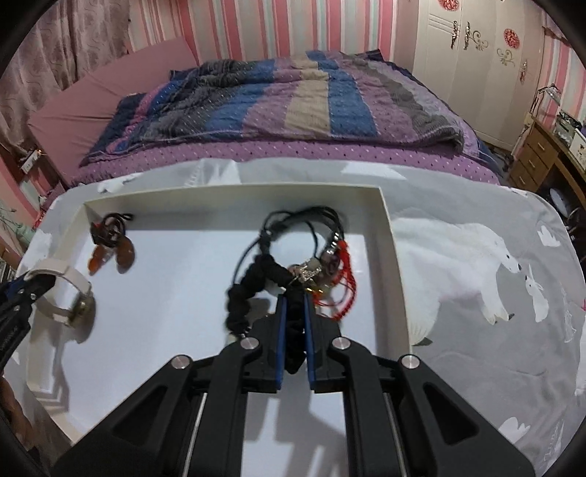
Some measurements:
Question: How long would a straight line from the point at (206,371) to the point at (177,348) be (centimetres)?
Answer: Around 9.1 cm.

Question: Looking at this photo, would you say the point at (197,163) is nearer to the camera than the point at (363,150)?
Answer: Yes.

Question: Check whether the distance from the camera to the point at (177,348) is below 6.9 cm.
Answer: No.

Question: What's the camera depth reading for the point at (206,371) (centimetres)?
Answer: Around 6.4 cm.

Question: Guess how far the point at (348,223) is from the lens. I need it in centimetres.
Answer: Around 17.8 cm.

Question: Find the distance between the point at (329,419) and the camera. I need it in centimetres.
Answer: Around 10.4 cm.

